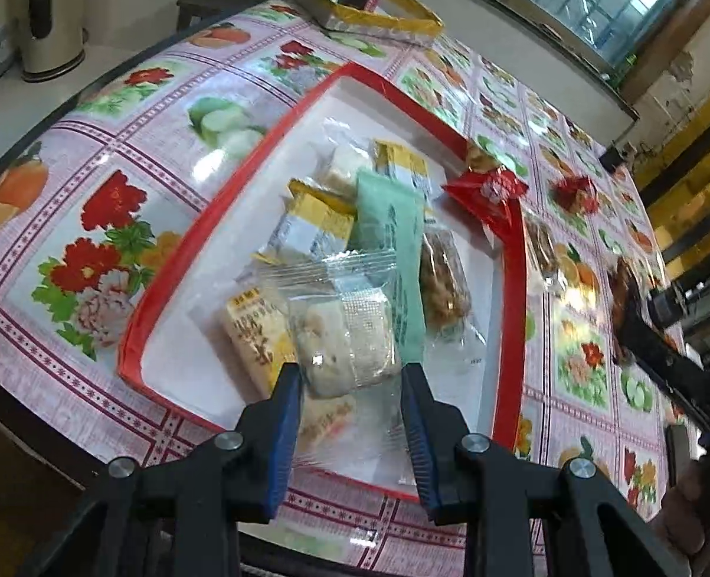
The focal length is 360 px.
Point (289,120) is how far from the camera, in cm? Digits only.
21.9
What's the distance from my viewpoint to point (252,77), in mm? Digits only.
246
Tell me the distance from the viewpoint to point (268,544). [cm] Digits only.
14.3
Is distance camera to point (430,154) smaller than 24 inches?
Yes
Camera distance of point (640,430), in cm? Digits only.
29.0
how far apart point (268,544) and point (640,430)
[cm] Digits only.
39.3
